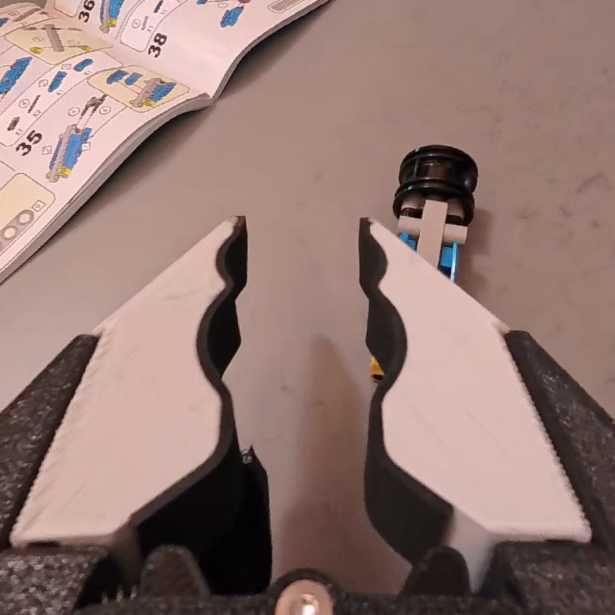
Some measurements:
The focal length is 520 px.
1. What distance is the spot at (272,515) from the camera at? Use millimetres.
164mm.
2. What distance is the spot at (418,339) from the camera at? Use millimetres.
93mm.
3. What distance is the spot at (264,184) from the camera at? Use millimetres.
225mm.
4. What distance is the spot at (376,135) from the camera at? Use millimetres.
237mm.
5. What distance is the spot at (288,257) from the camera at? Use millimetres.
207mm.
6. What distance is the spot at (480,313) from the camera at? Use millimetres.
99mm.
